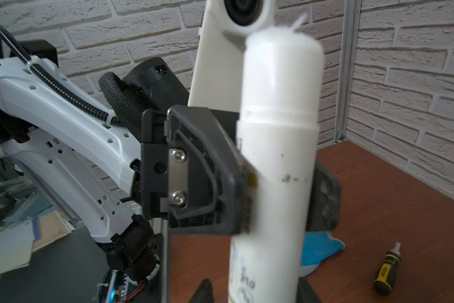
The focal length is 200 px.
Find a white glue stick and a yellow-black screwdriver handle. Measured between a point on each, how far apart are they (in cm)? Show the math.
White glue stick: pixel (277, 127), depth ≈ 5.2 cm
Yellow-black screwdriver handle: pixel (385, 280), depth ≈ 35.4 cm
Offset across the image ≈ 29.4 cm
Depth offset = 35.4 - 5.2 = 30.2 cm
Distance = sqrt(offset across the image^2 + depth offset^2) = sqrt(29.4^2 + 30.2^2) = 42.1 cm
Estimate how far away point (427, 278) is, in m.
0.371
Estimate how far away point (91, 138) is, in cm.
23.2
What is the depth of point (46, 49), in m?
0.260
